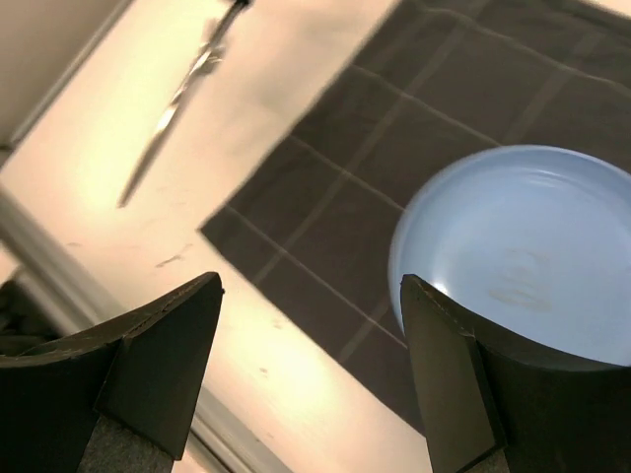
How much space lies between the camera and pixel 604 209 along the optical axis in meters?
0.292

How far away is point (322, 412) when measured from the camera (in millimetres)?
310

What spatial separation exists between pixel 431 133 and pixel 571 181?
11.8 centimetres

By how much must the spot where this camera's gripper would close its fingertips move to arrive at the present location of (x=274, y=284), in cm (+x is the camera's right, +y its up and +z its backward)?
(-3.8, -2.5, -19.1)

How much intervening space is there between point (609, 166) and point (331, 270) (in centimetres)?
22.6

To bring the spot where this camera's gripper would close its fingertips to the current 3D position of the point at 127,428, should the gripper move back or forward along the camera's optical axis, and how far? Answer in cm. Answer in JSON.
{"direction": "back", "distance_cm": 6.7}

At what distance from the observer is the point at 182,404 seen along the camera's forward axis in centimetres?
11.2

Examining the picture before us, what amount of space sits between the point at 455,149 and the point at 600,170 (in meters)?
0.108

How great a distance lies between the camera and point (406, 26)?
1.237 ft

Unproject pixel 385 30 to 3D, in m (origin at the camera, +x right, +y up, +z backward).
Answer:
(0.060, 0.202, -0.382)

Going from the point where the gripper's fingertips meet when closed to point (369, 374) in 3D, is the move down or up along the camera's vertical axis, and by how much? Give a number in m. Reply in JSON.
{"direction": "down", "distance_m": 0.092}

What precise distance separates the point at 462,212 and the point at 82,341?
0.950 feet

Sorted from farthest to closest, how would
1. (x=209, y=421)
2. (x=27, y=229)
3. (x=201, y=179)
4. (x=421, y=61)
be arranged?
(x=27, y=229) → (x=201, y=179) → (x=421, y=61) → (x=209, y=421)

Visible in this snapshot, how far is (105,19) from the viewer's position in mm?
508

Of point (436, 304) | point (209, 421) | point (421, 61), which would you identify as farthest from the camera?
point (421, 61)

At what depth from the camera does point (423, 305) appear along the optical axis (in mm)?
117

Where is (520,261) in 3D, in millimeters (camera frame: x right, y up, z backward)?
(153, -22, -301)

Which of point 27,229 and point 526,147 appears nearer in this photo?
point 526,147

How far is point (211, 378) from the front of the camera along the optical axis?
0.337 metres

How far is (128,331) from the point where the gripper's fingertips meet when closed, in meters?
0.073

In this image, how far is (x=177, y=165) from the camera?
39.9cm

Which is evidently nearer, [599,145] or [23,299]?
[599,145]

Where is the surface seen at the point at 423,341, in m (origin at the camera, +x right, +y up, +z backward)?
(0.030, -0.033, -0.117)

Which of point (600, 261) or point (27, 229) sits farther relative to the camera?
point (27, 229)

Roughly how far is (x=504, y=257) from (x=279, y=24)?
1.082ft

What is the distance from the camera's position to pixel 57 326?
38.1 cm

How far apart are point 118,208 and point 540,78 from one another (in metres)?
0.423
